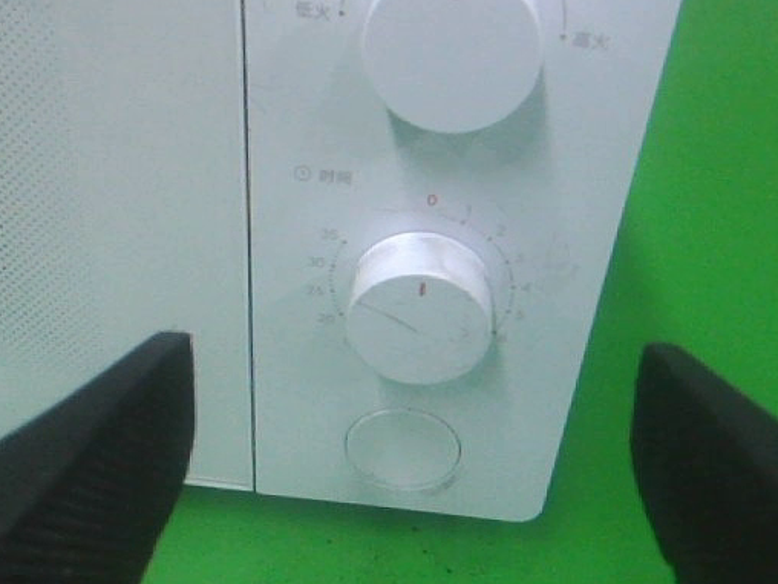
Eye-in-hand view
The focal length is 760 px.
how far should the hand go to the side and up or down to be in front of the round button at (405, 451)
Give it in centimetres. Just the number. Use signs: + is right and up. -> (-0.4, -8.7)
What's the approach distance from the fingertips to the round button at (405, 451)? Give it in centimetres. Just the number. -> 9.1
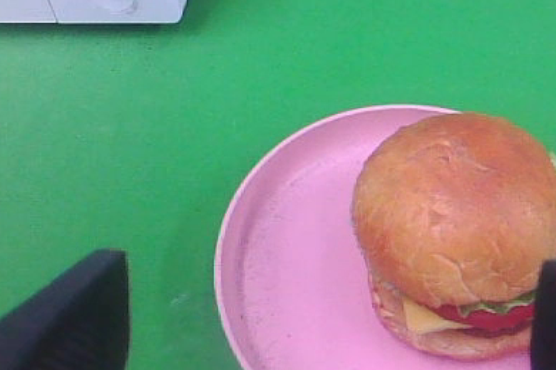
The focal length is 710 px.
how far should the hand go to the side and up or down to be in front of the round pink plate at (295, 303)
Give it in centimetres. Just the number. Use signs: + is right and up. -> (-1.8, -15.8)
What's the approach distance from the fingertips to the burger at (459, 215)? Give it in centimetres. Just the number. -> 17.0
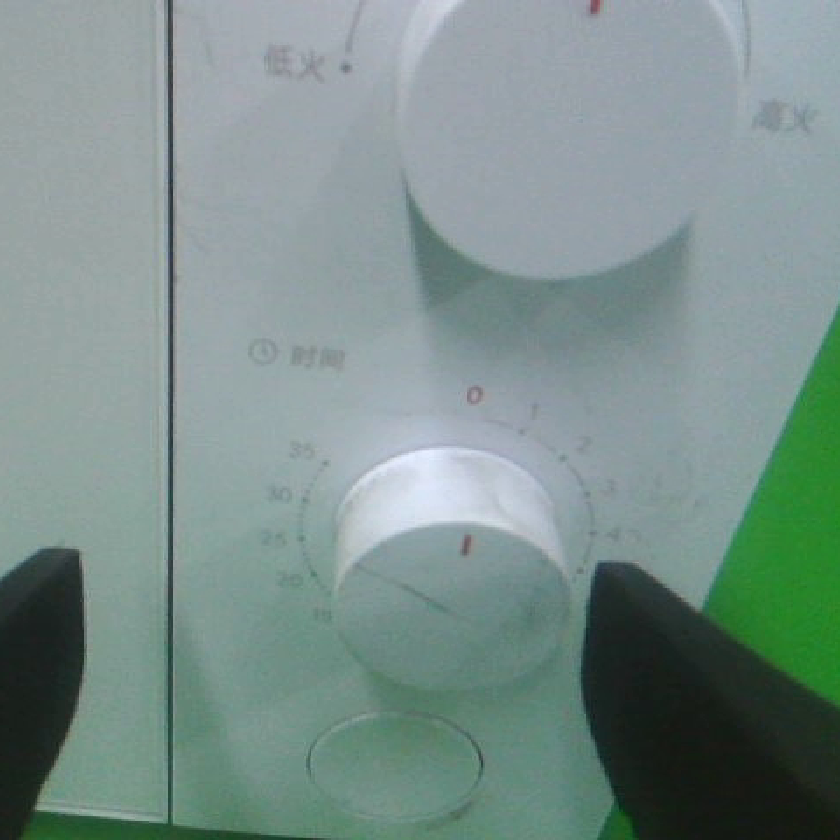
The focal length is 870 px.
how far should the hand go to the side and up or down to be in front of the round button at (396, 767)
Give it in centimetres. Just the number. Count right and up as positive. -> (1.1, -6.3)
What's the approach distance from the fingertips to the round button at (396, 767)? Give it in centimetres. Just the number. -> 3.7
